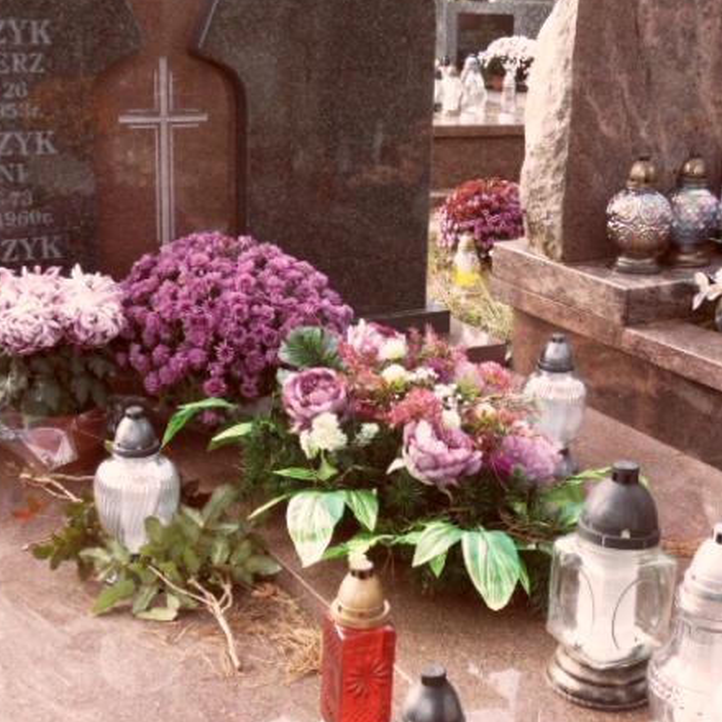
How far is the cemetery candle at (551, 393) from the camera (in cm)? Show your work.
Edges: (555, 333), (570, 471)
True span ≈ 26.2 cm
Span in the image = sqrt((570 - 555)^2 + (471 - 333)^2) = 139 px
Focal length ≈ 1160 px
Distance from the camera = focal length * true span / span in the image = 1160 * 26.2 / 139 = 218.6 cm
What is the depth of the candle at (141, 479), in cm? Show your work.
Edges: (136, 405), (136, 553)
True span ≈ 23.4 cm
Span in the image = 553 - 405 = 148 px
Distance from the camera = focal length * true span / span in the image = 1160 * 23.4 / 148 = 183.4 cm
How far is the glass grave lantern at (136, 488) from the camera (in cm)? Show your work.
Edges: (136, 404), (136, 553)
True span ≈ 23.4 cm
Span in the image = 553 - 404 = 149 px
Distance from the camera = focal length * true span / span in the image = 1160 * 23.4 / 149 = 182.2 cm
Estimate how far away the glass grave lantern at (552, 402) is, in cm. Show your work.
Edges: (539, 356), (576, 467)
True span ≈ 22.1 cm
Span in the image = sqrt((576 - 539)^2 + (467 - 356)^2) = 117 px
Distance from the camera = focal length * true span / span in the image = 1160 * 22.1 / 117 = 219.1 cm
